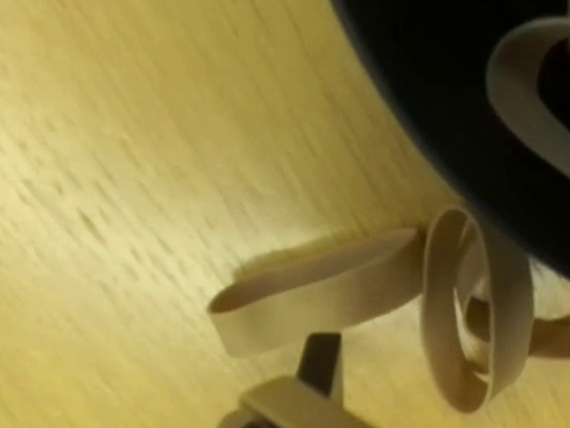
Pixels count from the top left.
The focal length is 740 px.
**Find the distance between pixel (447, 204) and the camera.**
17.3 cm

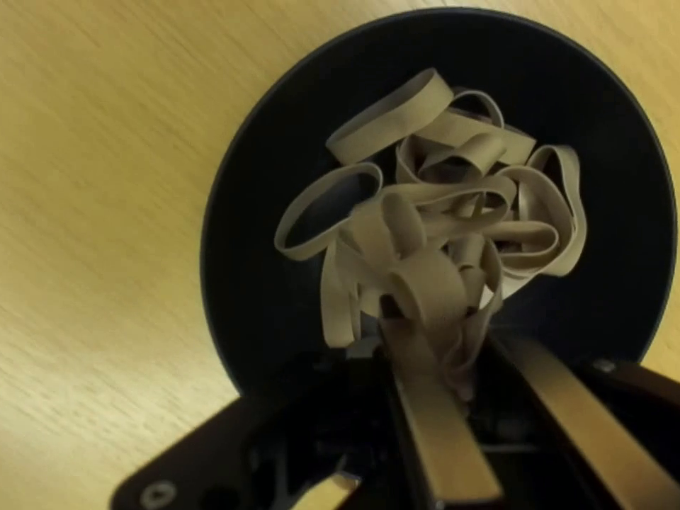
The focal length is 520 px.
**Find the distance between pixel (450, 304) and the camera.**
12.7 cm

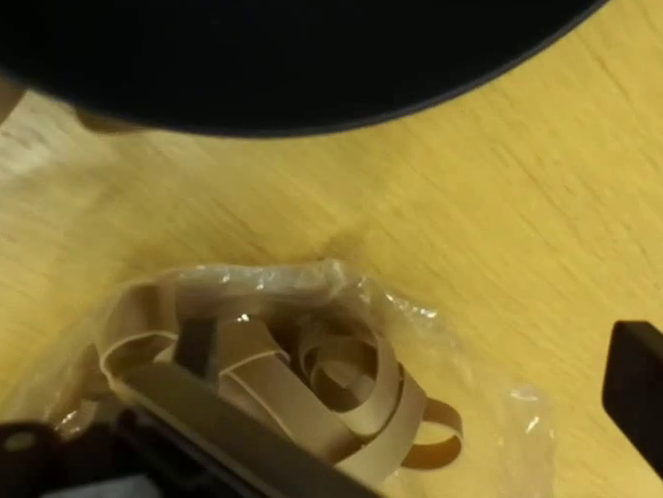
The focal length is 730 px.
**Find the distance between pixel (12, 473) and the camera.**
9.2 cm

